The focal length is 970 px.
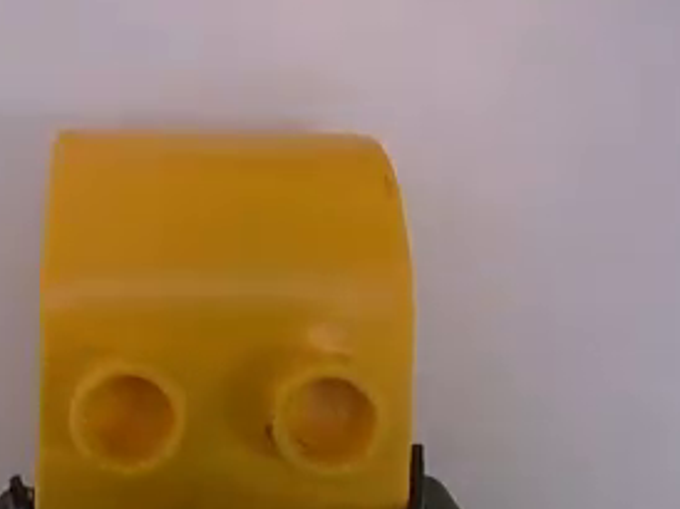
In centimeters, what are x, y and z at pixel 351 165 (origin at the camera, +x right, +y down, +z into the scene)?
(0.1, -0.8, 9.1)

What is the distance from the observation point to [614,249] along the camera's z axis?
11.0cm

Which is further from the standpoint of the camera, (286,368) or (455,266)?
(455,266)

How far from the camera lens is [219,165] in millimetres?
88

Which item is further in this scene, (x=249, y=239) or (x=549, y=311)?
(x=549, y=311)

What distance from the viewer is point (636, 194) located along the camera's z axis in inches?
4.33

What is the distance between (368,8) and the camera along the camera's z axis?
106 millimetres

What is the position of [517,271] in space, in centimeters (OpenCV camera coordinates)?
(1.9, 0.2, 10.8)

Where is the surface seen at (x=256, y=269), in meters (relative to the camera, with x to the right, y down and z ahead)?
(-0.007, 0.001, 0.081)

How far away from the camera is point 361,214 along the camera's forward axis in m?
0.087

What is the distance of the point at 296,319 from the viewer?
8.1 cm

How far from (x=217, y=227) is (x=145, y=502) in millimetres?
24

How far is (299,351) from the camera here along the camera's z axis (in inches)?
3.20

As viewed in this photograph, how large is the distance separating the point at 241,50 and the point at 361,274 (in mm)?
34

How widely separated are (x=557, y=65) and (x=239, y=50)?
0.113 feet

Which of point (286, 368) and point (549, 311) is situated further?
point (549, 311)

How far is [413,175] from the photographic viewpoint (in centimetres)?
10.7

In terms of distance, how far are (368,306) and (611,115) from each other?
0.139 feet

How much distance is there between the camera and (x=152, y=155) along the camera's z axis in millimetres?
89

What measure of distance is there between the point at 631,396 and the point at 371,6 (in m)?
0.050

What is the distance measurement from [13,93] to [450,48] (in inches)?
1.88
